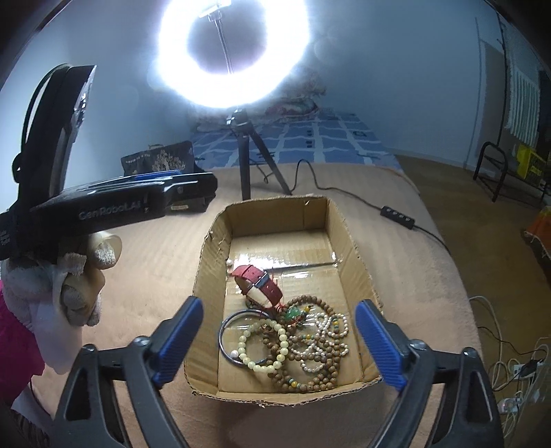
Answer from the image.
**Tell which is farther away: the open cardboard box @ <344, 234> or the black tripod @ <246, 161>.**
black tripod

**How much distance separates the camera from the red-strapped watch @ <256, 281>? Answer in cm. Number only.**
21.5

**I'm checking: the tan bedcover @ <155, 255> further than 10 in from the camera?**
Yes

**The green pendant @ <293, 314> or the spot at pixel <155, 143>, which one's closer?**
green pendant @ <293, 314>

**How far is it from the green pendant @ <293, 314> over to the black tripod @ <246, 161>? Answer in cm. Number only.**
27.1

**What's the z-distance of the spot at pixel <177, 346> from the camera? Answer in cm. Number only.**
7.7

